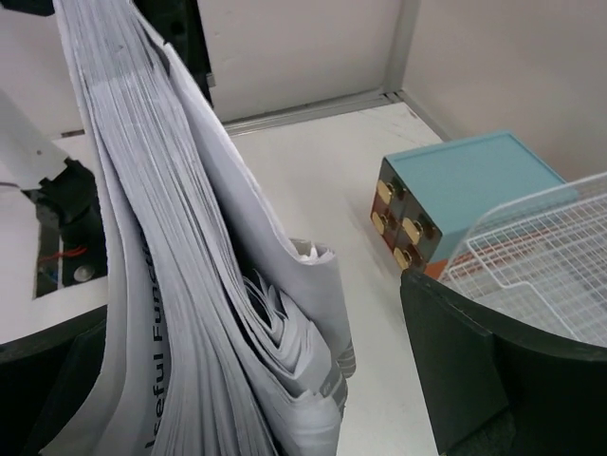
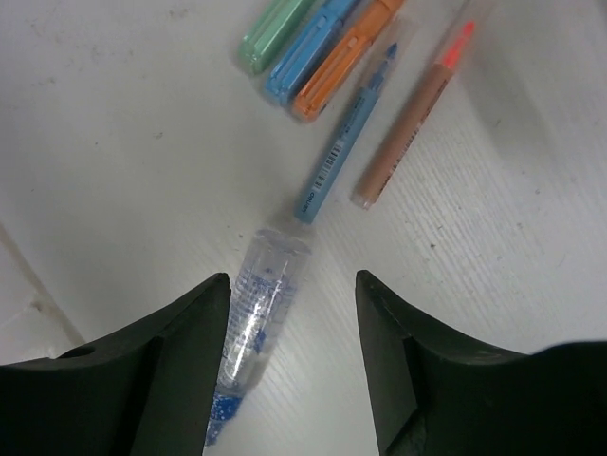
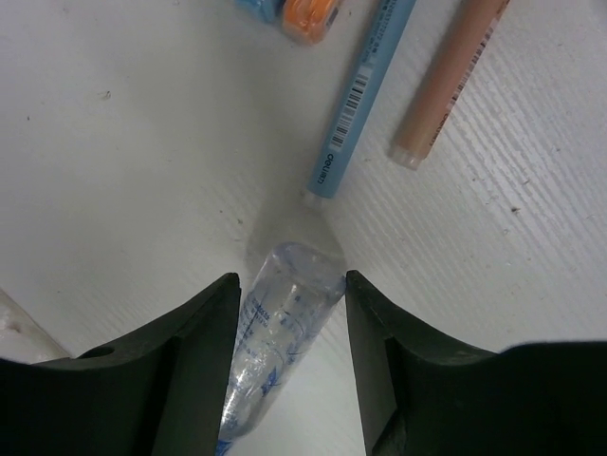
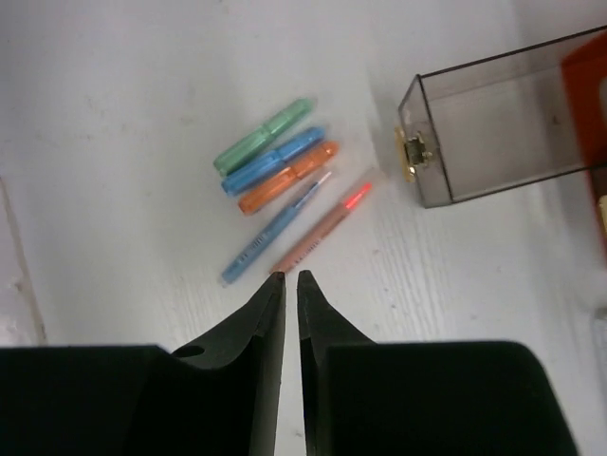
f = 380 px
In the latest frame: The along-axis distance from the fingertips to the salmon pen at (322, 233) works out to ten centimetres.
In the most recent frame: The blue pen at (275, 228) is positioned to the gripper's left.
